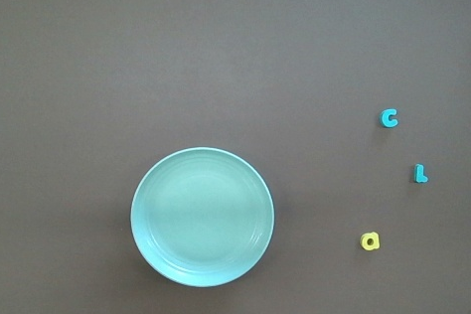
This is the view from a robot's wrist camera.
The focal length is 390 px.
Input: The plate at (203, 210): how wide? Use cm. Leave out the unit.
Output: 19.6
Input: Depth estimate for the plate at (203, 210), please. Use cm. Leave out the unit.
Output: 55.0
